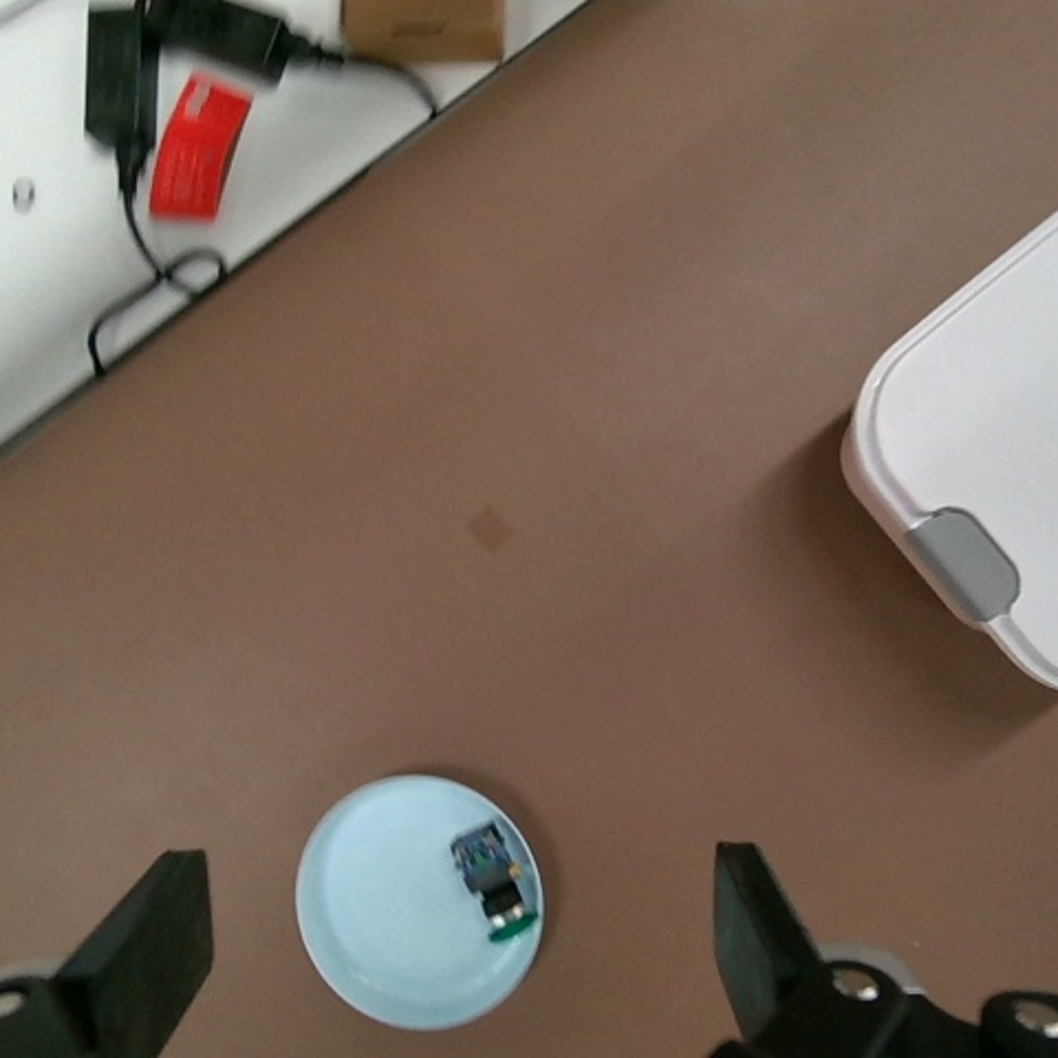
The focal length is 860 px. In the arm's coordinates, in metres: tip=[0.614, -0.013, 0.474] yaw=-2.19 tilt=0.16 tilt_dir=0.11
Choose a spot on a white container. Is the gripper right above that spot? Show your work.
White container: at (1030, 446)
Going straight down, the gripper lands at: (577, 640)
Gap right in the image ~ 0.258 m
Gap up in the image ~ 0.117 m
Image right, in the arm's axes = (cos(yaw), sin(yaw)) = (cos(-2.19), sin(-2.19)) = (-0.580, -0.814)
Image up, in the arm's axes = (-sin(yaw), cos(yaw)) = (0.814, -0.580)
Move = gap right * image right + gap up * image up = 0.258 * (-0.580, -0.814) + 0.117 * (0.814, -0.580) = (-0.054, -0.278) m
New position = tip + move = (0.614, -0.013) + (-0.054, -0.278) = (0.560, -0.291) m
Distance to move = sqrt((-0.054)**2 + (-0.278)**2) = 0.283 m
Lined up (within 0.02 m)? 0.283 >= 0.02, so no
